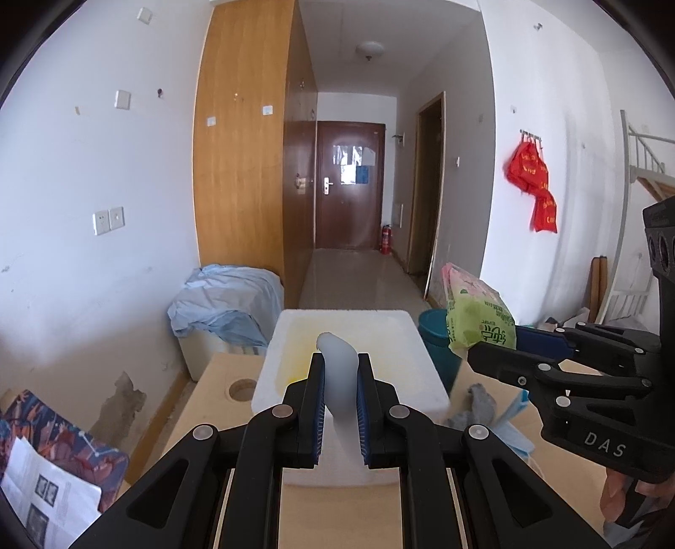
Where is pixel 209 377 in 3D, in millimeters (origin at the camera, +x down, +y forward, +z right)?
(160, 434, -248)

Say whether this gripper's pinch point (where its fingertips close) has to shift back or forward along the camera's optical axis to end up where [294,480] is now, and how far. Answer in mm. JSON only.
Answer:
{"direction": "forward", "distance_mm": 123}

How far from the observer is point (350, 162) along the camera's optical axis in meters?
3.567

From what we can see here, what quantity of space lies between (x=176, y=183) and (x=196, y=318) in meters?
0.766

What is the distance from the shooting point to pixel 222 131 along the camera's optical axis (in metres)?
1.214

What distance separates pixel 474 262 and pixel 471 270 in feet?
0.232

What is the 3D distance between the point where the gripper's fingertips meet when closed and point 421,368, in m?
0.150

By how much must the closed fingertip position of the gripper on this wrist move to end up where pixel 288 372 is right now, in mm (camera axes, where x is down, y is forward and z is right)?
(43, 116, -49)

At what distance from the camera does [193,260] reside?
1459 mm

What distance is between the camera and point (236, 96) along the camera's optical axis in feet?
3.685

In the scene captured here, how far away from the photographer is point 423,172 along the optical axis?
100.62 inches

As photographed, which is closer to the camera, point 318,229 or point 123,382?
point 123,382

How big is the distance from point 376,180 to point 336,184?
2.031 ft

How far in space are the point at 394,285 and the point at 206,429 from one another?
283.0 cm

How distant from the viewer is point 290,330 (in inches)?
12.33

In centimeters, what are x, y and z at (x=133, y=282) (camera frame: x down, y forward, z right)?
(-5.0, 88.7, -91.2)

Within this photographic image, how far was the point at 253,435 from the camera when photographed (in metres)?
0.066

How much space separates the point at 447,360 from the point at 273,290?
128.5 centimetres

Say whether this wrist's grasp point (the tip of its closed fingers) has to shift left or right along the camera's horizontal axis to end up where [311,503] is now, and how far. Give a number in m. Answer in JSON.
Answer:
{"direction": "left", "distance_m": 0.033}

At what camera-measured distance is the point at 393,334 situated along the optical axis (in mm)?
316

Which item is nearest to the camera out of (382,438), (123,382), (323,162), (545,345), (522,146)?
(382,438)

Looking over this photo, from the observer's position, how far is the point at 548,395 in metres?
0.077

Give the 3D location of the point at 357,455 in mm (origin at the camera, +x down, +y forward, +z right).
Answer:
(81, 113, 10)

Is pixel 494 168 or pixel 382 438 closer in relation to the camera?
pixel 382 438

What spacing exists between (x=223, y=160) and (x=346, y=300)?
162.6 cm

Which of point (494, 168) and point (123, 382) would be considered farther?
point (494, 168)

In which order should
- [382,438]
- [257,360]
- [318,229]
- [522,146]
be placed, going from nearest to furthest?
[382,438] → [257,360] → [522,146] → [318,229]
